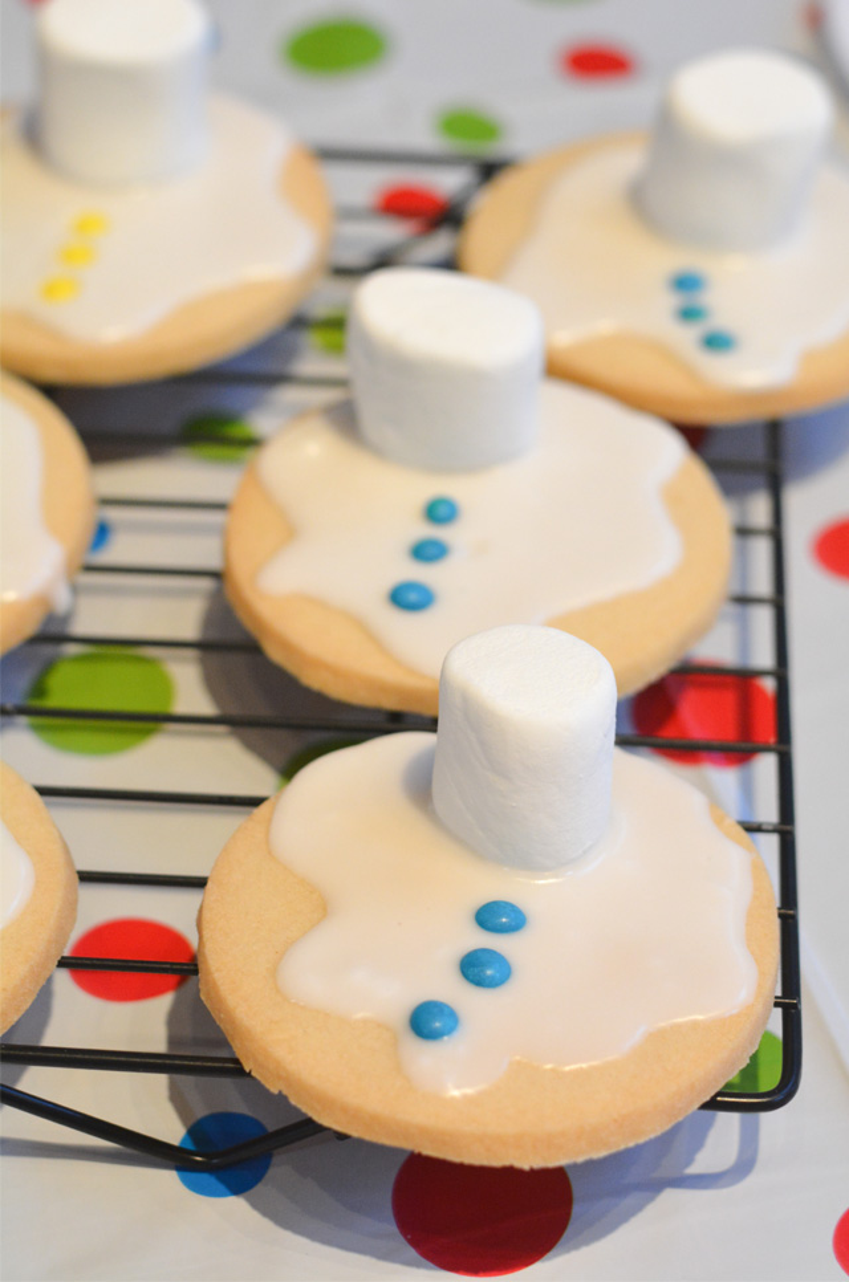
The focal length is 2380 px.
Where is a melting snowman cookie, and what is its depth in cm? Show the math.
Pixel: (494, 924)
Edge pixels: (203, 944), (772, 908)
Size in pixels = √((772 − 203)² + (944 − 908)²) = 570 px
Actual size ≈ 8.4 cm
Depth = focal length × actual size ÷ size in pixels = 2380 × 8.4 ÷ 570 = 35.1 cm
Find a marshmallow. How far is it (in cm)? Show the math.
Pixel: (525, 747)
Edge pixels: (523, 625), (528, 869)
Size in pixels = √((528 − 523)² + (869 − 625)²) = 244 px
Actual size ≈ 3.6 cm
Depth = focal length × actual size ÷ size in pixels = 2380 × 3.6 ÷ 244 = 35.1 cm
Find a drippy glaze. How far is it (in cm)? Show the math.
Pixel: (564, 948)
Edge pixels: (273, 853), (751, 956)
Size in pixels = √((751 − 273)² + (956 − 853)²) = 489 px
Actual size ≈ 7.3 cm
Depth = focal length × actual size ÷ size in pixels = 2380 × 7.3 ÷ 489 = 35.5 cm
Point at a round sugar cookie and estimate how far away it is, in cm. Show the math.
Pixel: (369, 1049)
Edge pixels: (202, 937), (715, 1089)
Size in pixels = √((715 − 202)² + (1089 − 937)²) = 535 px
Actual size ≈ 7.6 cm
Depth = focal length × actual size ÷ size in pixels = 2380 × 7.6 ÷ 535 = 33.8 cm
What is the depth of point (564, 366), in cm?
46.1
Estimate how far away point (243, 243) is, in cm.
47.3
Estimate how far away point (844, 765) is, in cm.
42.0
